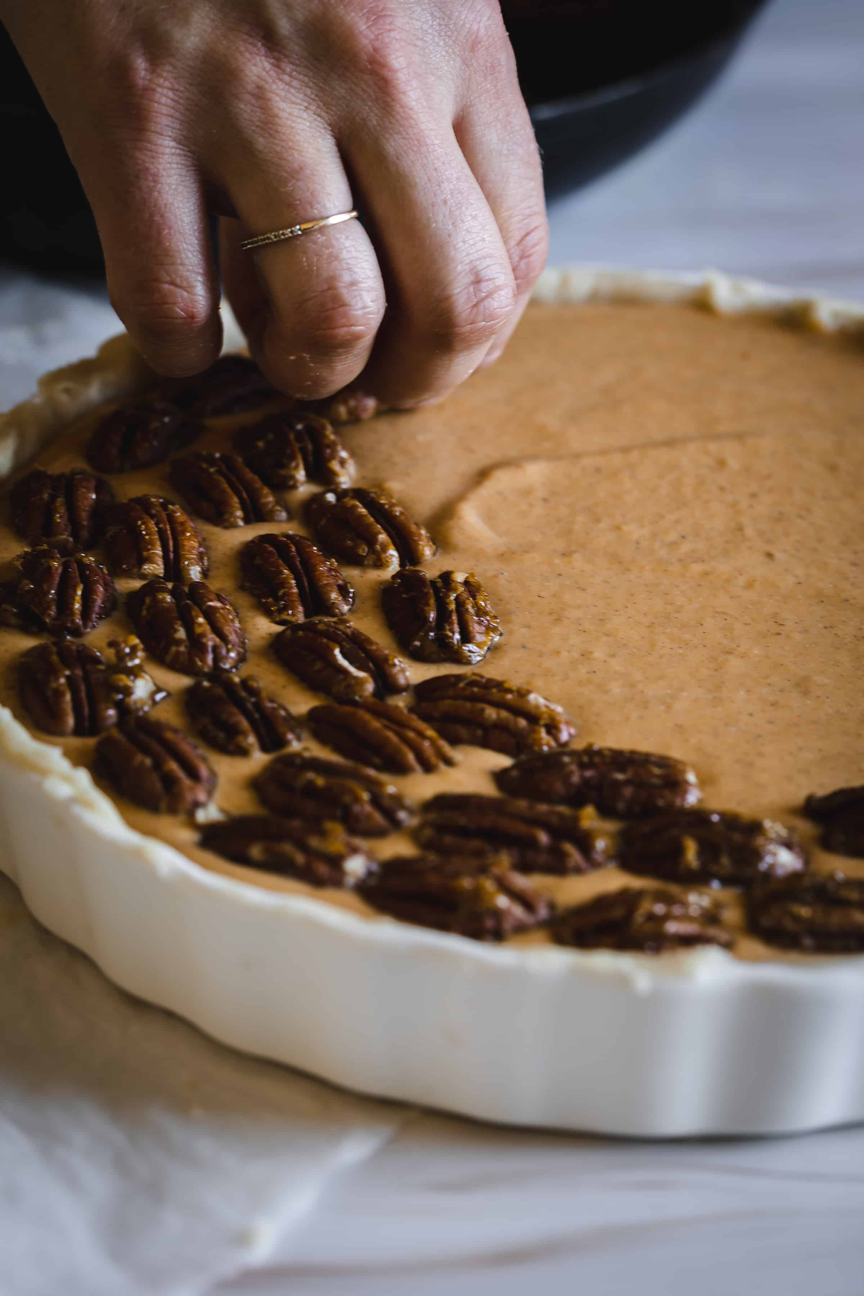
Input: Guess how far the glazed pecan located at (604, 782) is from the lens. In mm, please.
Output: Depth: 285 mm.
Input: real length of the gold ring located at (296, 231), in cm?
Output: around 1.9 cm
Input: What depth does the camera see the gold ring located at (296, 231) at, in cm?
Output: Looks like 31.3 cm.
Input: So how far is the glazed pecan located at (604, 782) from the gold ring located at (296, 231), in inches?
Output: Approximately 4.0 in.
